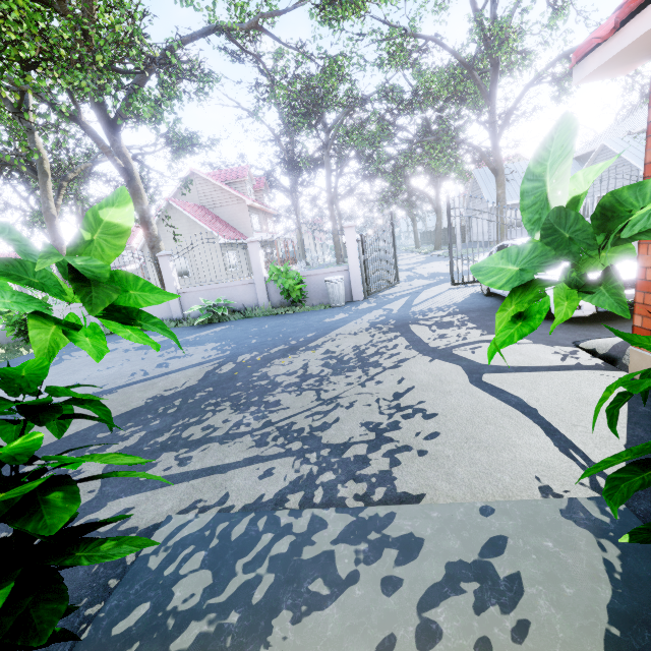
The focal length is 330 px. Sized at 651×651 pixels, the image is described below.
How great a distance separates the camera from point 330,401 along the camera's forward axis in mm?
4141

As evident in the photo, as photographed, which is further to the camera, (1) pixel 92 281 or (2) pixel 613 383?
(1) pixel 92 281

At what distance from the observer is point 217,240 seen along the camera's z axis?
2308cm

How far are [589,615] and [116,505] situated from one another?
329cm

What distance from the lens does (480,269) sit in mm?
967

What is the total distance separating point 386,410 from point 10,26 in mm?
11310

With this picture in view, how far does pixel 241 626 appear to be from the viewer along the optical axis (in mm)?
1601

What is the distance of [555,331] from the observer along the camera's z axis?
5.45 metres

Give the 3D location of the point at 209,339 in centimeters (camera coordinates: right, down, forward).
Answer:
(-310, 37, 866)

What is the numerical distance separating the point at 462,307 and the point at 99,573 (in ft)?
25.9

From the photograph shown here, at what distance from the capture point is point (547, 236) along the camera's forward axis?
3.41 ft

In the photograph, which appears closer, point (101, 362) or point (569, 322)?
point (569, 322)

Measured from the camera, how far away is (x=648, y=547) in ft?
5.52

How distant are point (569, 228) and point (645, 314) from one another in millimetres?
3459

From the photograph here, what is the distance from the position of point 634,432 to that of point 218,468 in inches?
145

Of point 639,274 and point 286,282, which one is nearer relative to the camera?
point 639,274

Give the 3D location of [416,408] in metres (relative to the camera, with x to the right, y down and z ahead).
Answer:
(1.03, 0.93, 3.67)

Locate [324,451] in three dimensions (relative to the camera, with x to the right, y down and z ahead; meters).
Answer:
(0.00, 1.21, 3.14)

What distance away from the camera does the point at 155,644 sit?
1576 mm

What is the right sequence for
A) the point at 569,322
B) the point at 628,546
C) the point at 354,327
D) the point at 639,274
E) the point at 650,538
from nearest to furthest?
the point at 650,538, the point at 628,546, the point at 639,274, the point at 569,322, the point at 354,327

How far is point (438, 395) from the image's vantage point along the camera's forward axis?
3889mm

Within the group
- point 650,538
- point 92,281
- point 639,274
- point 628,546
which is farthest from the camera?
point 639,274

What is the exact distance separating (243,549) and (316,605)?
60 centimetres
